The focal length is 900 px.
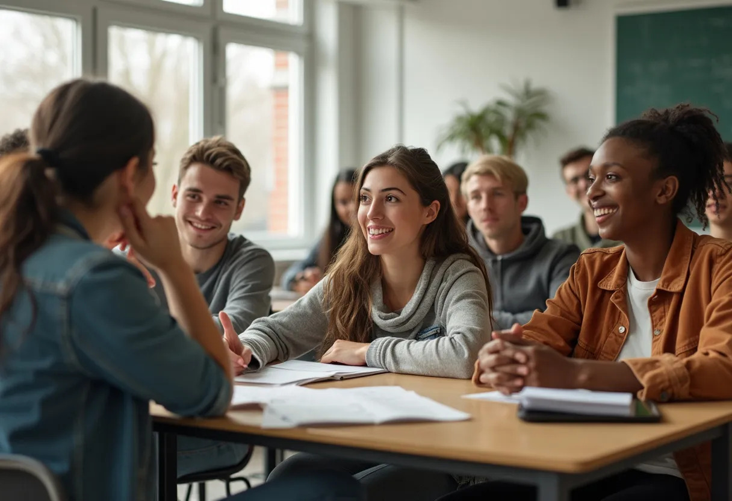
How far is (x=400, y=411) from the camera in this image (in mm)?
1622

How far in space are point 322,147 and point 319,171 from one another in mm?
184

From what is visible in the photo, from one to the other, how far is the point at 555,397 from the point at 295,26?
16.7 feet

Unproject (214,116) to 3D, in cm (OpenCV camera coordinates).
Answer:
(-96, -85, 567)

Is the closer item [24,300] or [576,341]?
[24,300]

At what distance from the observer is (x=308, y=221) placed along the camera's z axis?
6590 mm

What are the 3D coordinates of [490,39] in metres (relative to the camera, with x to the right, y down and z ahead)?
(0.88, -1.48, 6.31)

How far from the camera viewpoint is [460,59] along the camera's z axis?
6.44 m

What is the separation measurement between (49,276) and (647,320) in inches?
51.8

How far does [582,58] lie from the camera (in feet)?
19.5

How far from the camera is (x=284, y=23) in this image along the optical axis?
6191mm

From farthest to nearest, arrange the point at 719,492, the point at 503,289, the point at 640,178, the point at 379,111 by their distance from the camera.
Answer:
the point at 379,111 > the point at 503,289 > the point at 640,178 > the point at 719,492

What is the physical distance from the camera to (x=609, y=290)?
2.11 m

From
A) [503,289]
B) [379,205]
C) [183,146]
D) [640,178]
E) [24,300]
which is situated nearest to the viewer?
[24,300]

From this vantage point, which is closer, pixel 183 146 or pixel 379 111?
pixel 183 146

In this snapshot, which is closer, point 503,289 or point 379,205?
point 379,205

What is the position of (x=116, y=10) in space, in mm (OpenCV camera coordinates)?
(-1383, -1330, 4980)

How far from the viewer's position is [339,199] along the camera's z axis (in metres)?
5.17

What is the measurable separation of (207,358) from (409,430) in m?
0.36

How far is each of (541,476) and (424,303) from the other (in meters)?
1.05

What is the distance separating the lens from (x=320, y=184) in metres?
6.63

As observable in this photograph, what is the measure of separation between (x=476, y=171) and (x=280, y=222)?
2811 millimetres

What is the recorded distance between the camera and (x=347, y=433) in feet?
4.93
